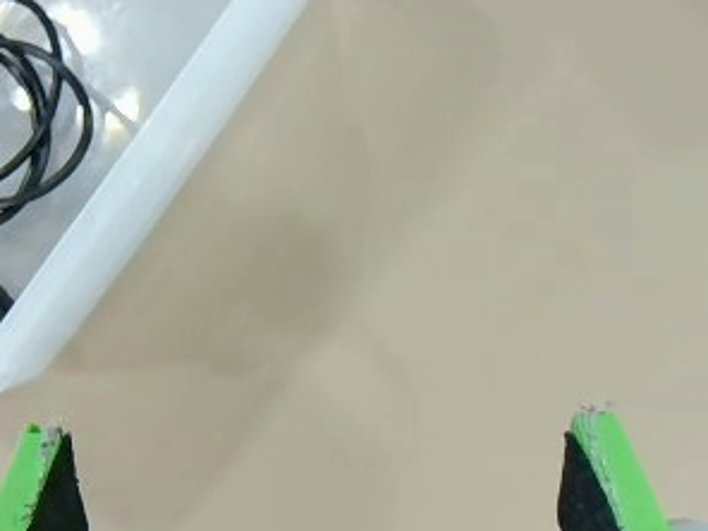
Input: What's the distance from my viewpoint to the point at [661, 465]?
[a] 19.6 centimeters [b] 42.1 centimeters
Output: b
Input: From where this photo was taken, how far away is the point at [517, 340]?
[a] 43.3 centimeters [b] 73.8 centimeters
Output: a
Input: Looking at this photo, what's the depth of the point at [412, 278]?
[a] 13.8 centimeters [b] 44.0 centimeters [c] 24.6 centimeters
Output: b
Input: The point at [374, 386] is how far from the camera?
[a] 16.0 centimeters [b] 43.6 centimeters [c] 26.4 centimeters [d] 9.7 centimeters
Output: b
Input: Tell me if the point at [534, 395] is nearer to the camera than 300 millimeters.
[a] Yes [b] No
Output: b
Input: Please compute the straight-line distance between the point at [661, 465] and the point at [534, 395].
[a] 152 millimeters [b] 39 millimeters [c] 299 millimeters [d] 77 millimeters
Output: d
